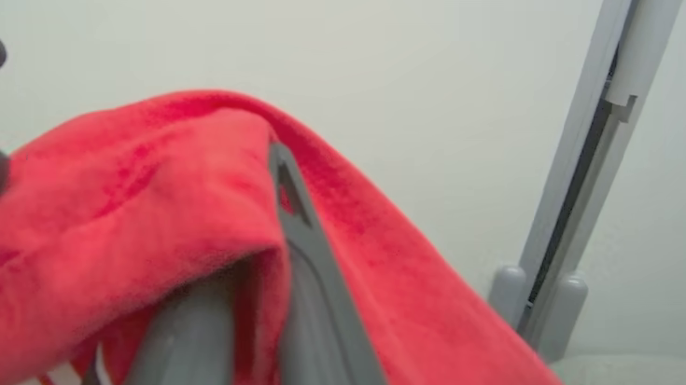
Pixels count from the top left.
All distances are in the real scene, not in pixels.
- straight-line distance the spot at pixel (581, 164) to the spot at pixel (197, 57): 51.7 centimeters.
- camera depth of the spot at pixel (632, 238): 66.8 centimeters.
- the spot at pixel (533, 26) depth value: 54.8 centimeters.
